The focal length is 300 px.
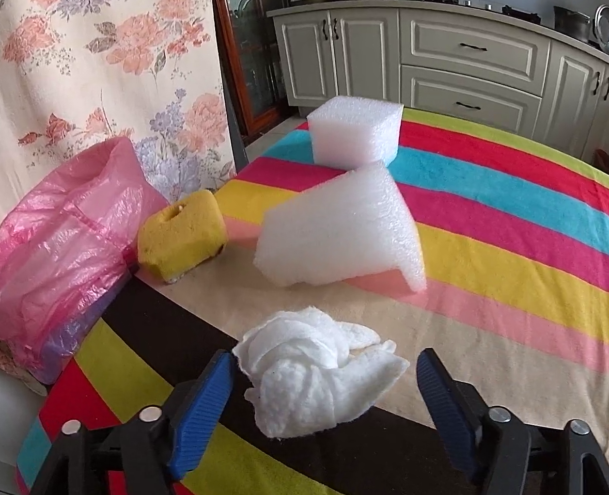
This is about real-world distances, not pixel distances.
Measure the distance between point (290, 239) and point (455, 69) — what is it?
1.511 m

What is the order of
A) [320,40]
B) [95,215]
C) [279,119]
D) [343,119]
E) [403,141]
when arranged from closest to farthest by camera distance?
[95,215]
[343,119]
[403,141]
[320,40]
[279,119]

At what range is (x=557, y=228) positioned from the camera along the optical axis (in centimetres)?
17.7

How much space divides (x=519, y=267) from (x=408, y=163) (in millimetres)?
139

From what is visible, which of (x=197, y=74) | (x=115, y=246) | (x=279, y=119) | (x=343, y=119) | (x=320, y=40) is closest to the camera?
(x=115, y=246)

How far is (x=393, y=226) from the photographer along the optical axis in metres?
0.135

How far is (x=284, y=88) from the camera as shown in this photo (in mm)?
1948

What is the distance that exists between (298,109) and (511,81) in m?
1.450

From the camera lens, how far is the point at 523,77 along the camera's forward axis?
0.947m

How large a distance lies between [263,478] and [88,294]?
17.7 centimetres

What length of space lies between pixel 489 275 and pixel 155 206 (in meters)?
0.252

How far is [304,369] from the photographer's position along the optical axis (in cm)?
10.2

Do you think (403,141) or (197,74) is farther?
(197,74)

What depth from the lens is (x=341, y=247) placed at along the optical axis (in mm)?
147

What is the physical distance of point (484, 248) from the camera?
17.6 cm

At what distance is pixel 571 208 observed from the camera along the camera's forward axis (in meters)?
0.189

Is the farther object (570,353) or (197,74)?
(197,74)

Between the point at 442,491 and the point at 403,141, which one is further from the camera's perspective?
the point at 403,141

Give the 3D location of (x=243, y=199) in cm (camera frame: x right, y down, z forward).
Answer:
(-5.3, -4.3, 25.8)

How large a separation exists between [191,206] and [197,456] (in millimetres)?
174

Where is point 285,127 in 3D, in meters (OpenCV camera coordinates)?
(-0.132, -0.796, 1.867)

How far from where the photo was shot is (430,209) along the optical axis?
0.210 meters

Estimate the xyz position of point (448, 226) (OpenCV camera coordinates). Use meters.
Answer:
(0.101, -0.017, 0.195)
